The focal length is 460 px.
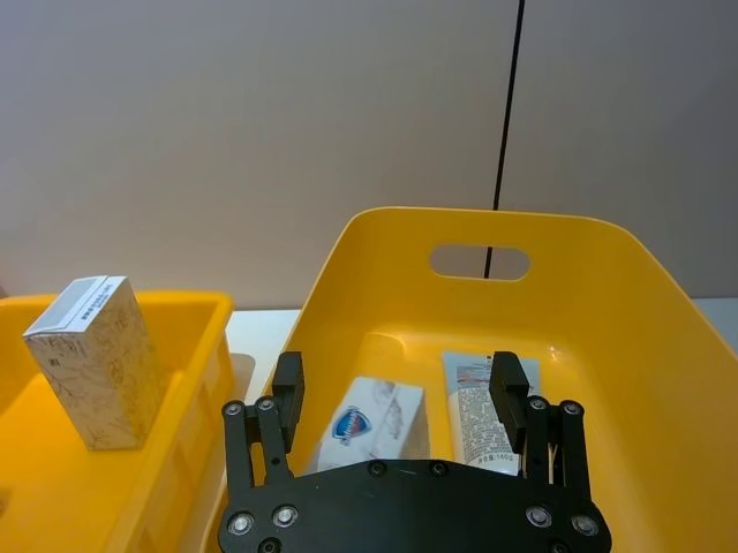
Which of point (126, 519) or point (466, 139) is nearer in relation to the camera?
point (126, 519)

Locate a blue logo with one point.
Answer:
[348,424]

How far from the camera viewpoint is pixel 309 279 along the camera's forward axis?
0.433 meters

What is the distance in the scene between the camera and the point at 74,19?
0.315 meters

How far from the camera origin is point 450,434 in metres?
0.308

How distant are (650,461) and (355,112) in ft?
1.006

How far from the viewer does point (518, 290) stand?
0.371 m

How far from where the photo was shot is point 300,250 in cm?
41.6

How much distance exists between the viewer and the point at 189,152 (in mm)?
366

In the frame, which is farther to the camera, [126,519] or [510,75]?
[510,75]

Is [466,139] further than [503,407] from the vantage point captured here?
Yes

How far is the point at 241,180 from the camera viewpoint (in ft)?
1.245

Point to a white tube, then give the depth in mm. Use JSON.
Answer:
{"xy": [477, 403], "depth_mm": 304}

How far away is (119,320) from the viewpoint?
28.0 centimetres

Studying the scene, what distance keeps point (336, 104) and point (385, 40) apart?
58mm

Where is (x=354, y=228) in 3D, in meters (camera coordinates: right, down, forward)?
(-0.012, -0.036, 0.339)

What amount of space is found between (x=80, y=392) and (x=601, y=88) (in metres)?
0.417

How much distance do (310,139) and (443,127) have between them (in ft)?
0.349

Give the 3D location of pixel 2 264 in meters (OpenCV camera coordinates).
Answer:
(-0.342, -0.011, 0.416)
